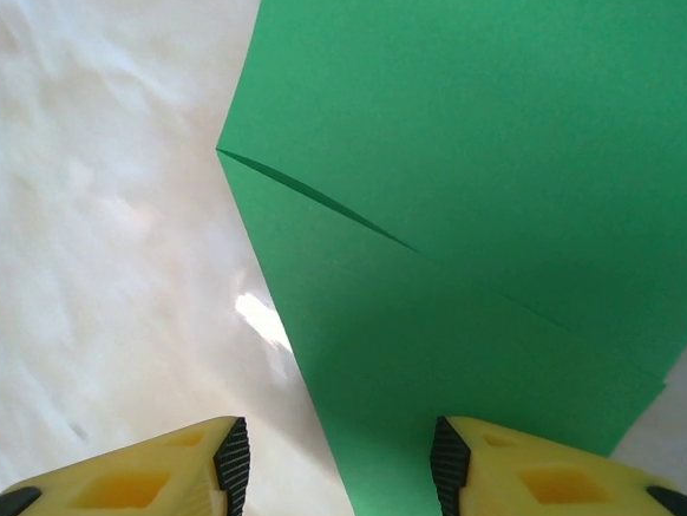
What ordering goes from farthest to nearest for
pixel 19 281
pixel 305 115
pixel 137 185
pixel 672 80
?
pixel 19 281, pixel 137 185, pixel 305 115, pixel 672 80

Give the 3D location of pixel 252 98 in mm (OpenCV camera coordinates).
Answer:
(-19, -34, 98)

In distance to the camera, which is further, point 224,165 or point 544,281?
point 224,165

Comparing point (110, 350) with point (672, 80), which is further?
point (110, 350)

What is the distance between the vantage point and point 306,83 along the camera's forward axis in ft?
0.306

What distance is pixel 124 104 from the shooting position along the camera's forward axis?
0.113m

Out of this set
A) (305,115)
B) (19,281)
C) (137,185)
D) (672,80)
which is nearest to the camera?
(672,80)

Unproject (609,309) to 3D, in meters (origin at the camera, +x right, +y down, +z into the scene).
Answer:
(0.045, 0.009, 0.078)

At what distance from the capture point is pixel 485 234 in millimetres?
83

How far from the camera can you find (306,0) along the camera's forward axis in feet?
0.300

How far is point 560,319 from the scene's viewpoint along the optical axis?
0.080 meters

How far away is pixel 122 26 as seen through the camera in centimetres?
11.0

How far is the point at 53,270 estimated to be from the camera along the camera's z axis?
12.9 cm

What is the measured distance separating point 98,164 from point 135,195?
14 millimetres

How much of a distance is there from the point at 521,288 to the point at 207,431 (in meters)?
0.061

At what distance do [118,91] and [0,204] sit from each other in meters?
0.055

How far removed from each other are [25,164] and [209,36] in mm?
68

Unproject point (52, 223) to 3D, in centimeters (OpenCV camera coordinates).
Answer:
(-8.0, -0.9, 12.7)

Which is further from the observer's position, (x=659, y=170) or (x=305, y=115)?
(x=305, y=115)

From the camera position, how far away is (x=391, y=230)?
0.090m

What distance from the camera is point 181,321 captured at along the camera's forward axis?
0.375 ft

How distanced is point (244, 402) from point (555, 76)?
3.67 inches

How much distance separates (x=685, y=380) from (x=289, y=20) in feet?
0.321
